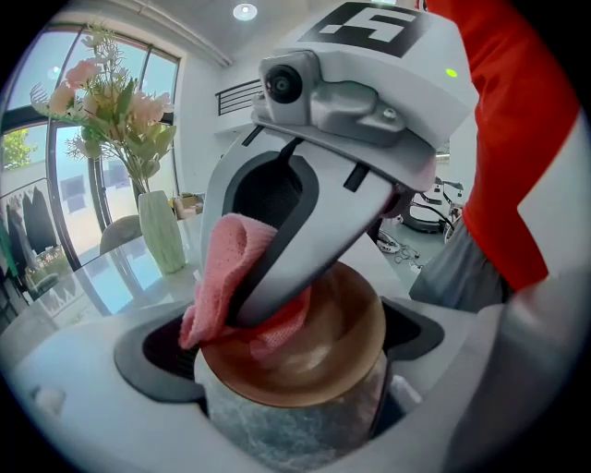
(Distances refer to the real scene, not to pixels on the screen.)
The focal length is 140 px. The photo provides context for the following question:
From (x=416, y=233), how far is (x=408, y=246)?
32.41 inches

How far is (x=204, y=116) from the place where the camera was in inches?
108.86

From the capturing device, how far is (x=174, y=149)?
94.62 inches

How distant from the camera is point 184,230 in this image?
429mm

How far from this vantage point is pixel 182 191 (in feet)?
9.178

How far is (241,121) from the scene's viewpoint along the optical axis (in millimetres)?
3070

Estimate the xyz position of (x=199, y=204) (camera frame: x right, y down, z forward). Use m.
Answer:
(-2.057, -0.653, 2.763)

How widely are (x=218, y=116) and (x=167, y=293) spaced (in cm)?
501.9

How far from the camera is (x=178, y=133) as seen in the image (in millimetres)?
2241

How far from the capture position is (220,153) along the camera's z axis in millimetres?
3733

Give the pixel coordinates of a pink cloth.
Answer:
(224, 270)

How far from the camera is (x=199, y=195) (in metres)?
2.892

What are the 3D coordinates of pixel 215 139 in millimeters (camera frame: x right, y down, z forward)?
(-2279, -2822, 3405)

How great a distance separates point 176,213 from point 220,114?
3262 mm

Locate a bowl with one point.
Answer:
(343, 343)
